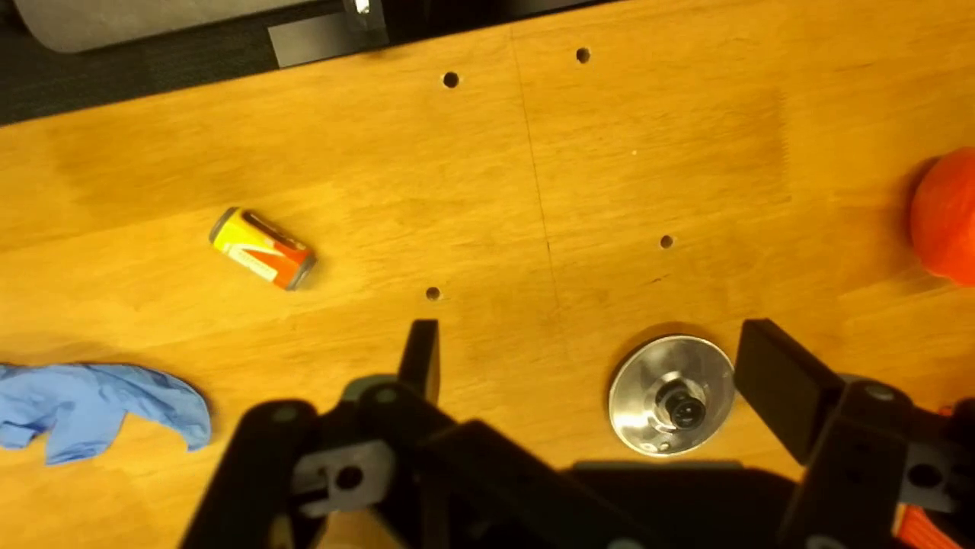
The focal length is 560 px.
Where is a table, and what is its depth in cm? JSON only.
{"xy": [366, 168], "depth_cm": 34.2}
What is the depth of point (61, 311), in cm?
34.4
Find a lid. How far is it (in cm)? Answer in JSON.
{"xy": [672, 396], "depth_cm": 39.7}
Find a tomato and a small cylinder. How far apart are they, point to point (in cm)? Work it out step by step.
Tomato: pixel (947, 216), depth ≈ 34.8 cm
Small cylinder: pixel (263, 247), depth ≈ 31.9 cm
Difference across the image ≈ 41.4 cm
Depth difference = 34.8 - 31.9 = 2.9 cm
Straight-line distance = √(difference across the image² + depth difference²) = √(41.4² + 2.9²) = 41.5 cm
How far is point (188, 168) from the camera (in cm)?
33.2
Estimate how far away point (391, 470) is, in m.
0.115
